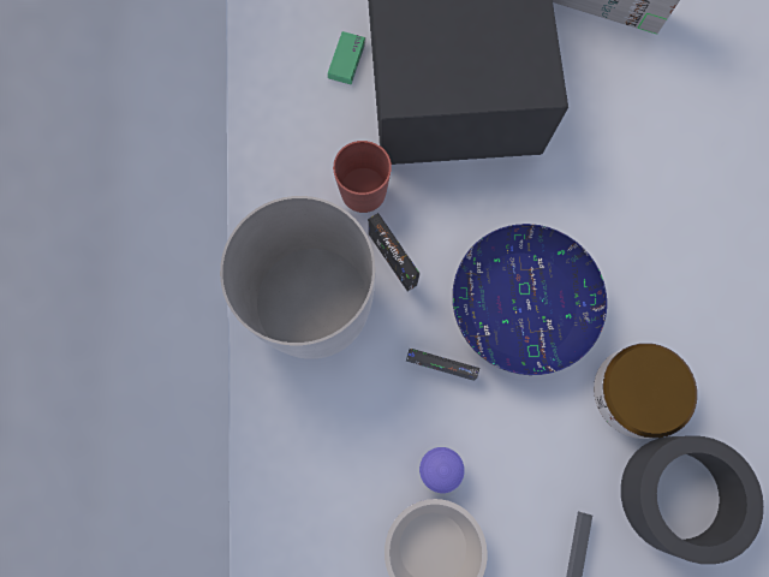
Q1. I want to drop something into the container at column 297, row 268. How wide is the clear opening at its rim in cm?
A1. 11.8 cm

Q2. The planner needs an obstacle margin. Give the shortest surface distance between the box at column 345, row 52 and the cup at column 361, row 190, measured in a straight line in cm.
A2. 9.5 cm

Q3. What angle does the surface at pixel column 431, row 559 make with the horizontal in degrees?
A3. 0 deg

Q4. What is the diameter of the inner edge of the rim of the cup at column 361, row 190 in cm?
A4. 5.0 cm

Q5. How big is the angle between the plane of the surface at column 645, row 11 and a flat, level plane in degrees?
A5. 90 deg

